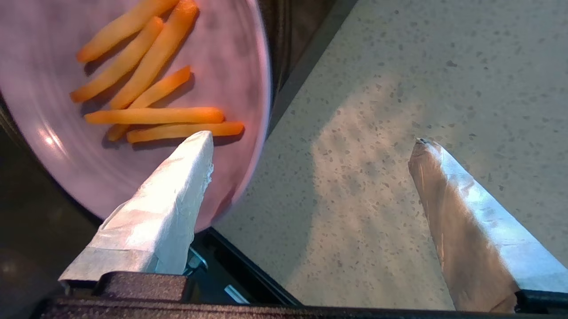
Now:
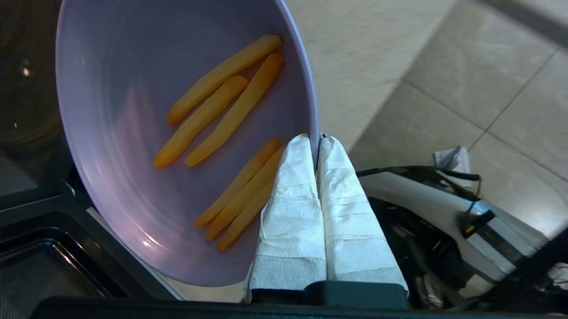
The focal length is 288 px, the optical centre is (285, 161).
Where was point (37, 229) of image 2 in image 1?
out of view
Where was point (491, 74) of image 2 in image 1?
out of view
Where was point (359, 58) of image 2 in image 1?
out of view
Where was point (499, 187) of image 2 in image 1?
out of view
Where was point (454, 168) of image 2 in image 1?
out of view
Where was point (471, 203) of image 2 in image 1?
out of view
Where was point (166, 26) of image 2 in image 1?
out of view
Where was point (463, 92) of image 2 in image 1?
out of view
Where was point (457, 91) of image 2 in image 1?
out of view
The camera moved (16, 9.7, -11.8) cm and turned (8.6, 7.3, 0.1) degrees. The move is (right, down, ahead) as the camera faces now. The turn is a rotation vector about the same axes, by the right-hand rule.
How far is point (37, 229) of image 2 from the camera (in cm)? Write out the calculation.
In image 1: out of view, so can't triangulate
Depth ≈ 31.4 cm
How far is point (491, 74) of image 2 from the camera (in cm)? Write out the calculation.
In image 1: out of view, so can't triangulate
Depth ≈ 95.9 cm
